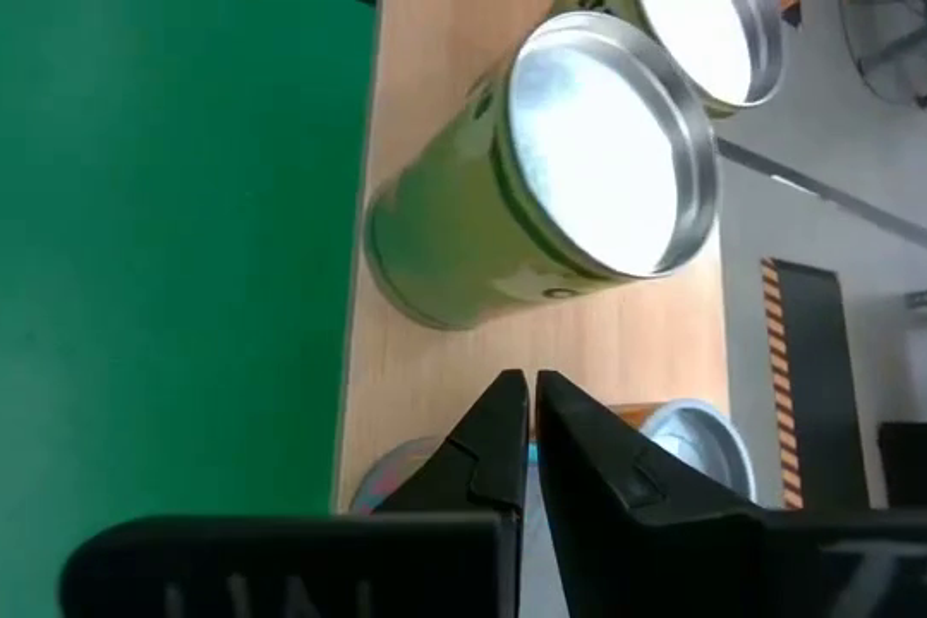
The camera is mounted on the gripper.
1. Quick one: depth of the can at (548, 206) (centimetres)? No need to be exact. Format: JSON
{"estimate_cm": 12}
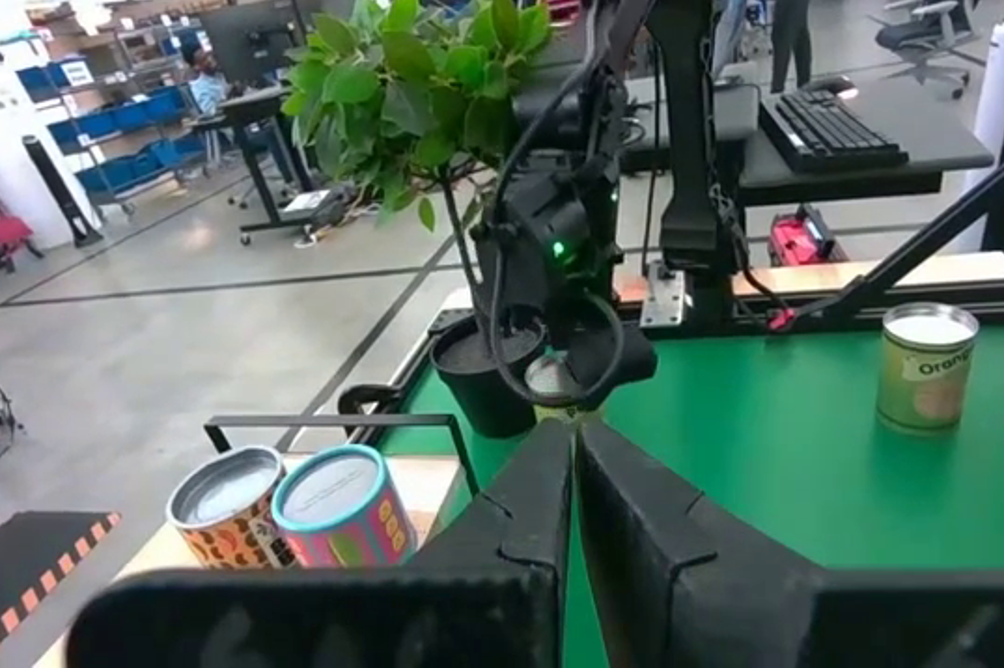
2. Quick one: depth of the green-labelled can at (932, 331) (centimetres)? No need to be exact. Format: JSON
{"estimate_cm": 51}
